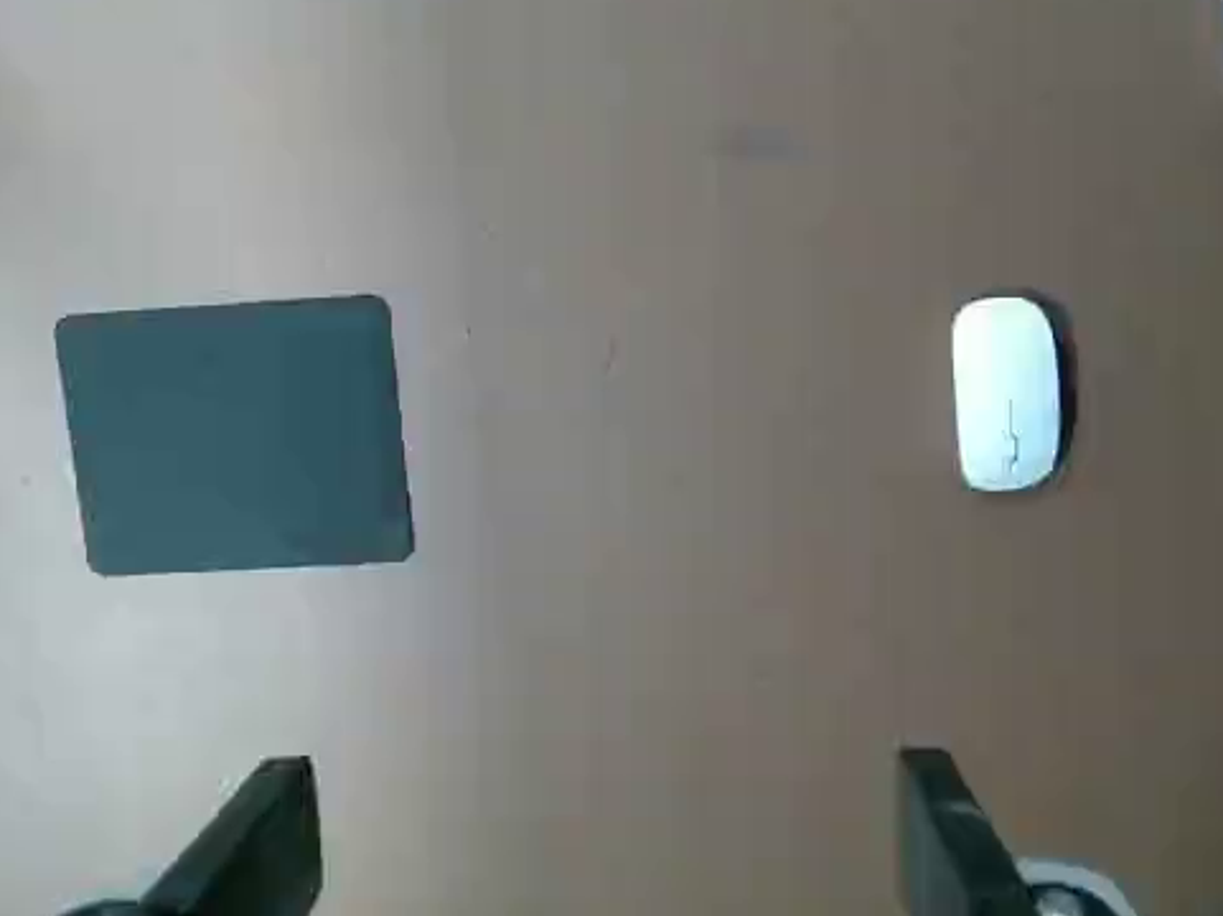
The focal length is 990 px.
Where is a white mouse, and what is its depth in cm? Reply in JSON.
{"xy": [1008, 370], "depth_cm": 56.4}
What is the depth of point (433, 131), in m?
0.576
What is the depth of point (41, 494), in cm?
61.3
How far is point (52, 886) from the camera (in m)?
0.648
